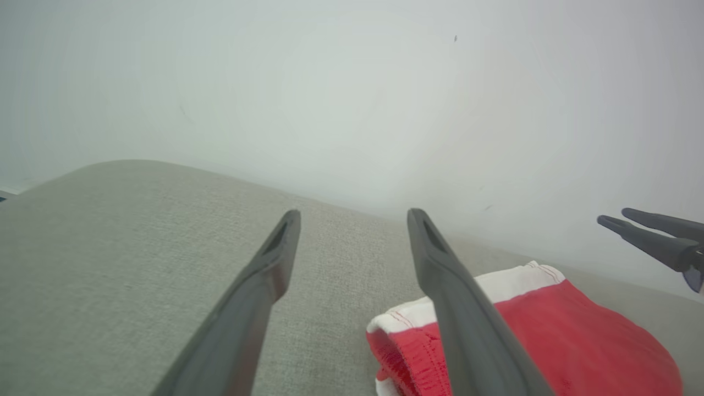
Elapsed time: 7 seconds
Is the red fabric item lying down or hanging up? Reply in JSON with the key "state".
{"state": "lying down"}
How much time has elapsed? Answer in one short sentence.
The elapsed time is 7 seconds.
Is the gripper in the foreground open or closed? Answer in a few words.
It is open
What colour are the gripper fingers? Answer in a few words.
Dark grey
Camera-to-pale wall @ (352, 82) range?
roughly 42 cm
